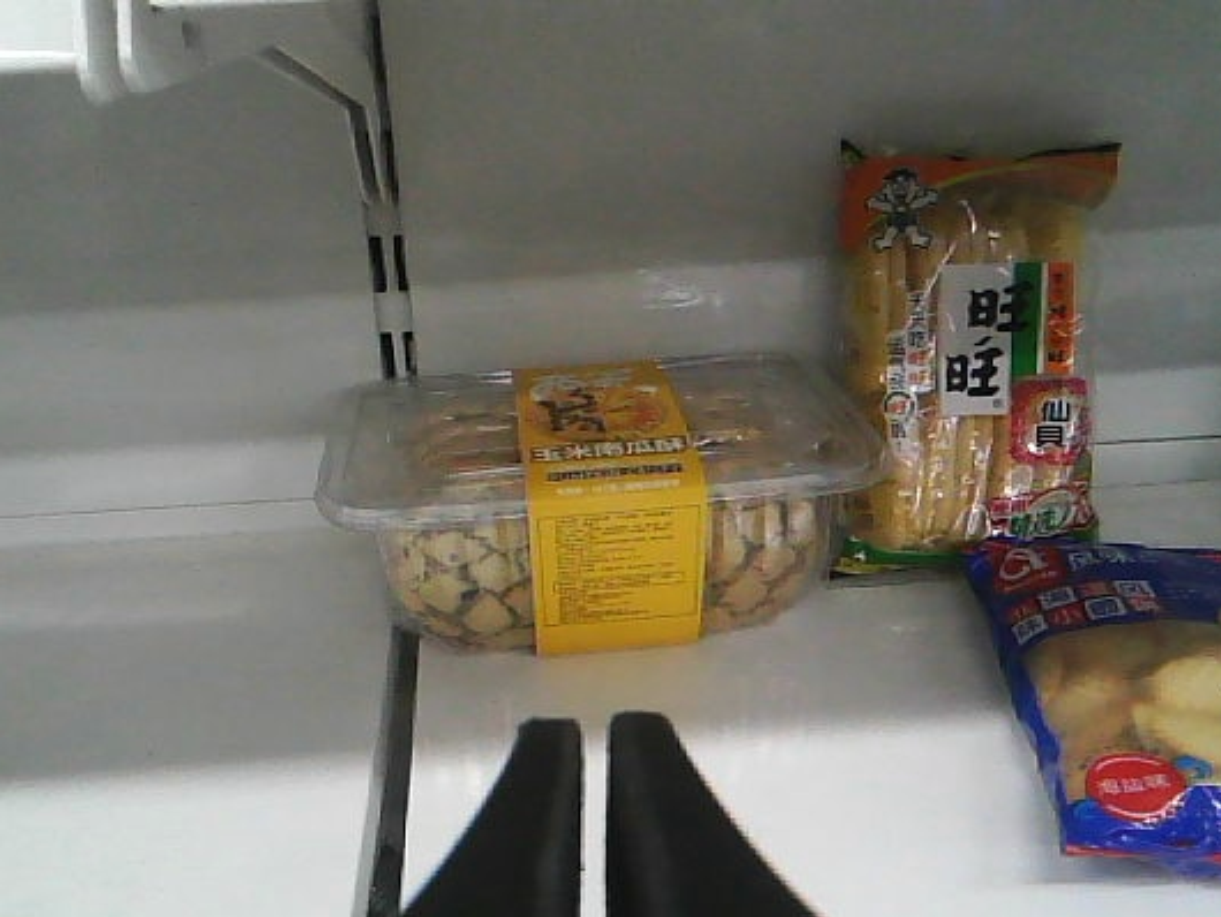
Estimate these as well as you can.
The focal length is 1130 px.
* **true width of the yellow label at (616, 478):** 0.071 m.
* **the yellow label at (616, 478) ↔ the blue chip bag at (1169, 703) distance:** 0.218 m.
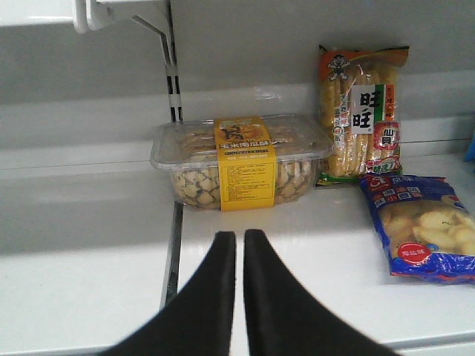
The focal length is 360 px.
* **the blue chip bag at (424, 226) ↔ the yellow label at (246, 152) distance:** 0.219 m.
